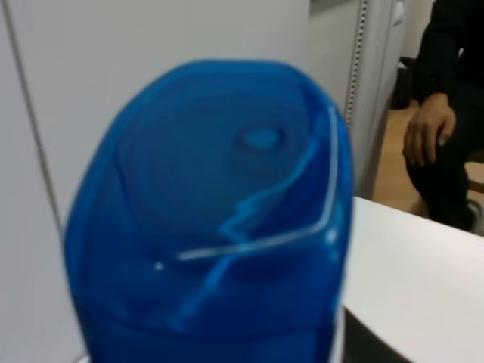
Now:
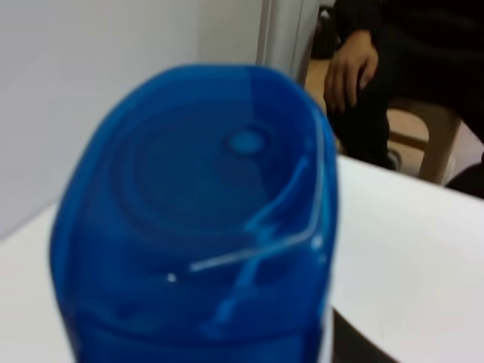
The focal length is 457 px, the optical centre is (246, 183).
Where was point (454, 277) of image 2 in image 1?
out of view
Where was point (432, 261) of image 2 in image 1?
out of view
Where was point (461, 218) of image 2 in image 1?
out of view
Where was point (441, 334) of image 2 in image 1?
out of view
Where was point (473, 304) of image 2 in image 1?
out of view
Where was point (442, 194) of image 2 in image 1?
out of view
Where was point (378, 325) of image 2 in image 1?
out of view
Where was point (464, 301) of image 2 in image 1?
out of view
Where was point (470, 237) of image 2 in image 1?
out of view
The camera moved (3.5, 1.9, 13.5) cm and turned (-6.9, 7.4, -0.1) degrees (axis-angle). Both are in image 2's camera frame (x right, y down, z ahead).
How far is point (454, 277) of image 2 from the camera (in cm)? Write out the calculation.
Match in image 1: out of view, so can't triangulate
Depth by eye ≈ 35.9 cm
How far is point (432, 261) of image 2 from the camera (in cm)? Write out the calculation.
Match in image 1: out of view, so can't triangulate
Depth by eye ≈ 37.3 cm
